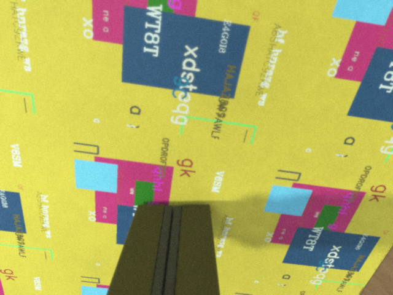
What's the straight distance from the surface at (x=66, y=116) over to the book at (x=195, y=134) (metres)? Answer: approx. 0.035 m
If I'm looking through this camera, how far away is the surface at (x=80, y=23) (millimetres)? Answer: approx. 74 mm
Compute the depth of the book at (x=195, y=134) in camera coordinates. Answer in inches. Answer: approx. 3.5 in
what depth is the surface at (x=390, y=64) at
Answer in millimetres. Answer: approx. 78 mm
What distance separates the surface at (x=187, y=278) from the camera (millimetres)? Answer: approx. 77 mm
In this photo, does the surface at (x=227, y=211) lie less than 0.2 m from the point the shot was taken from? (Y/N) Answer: Y
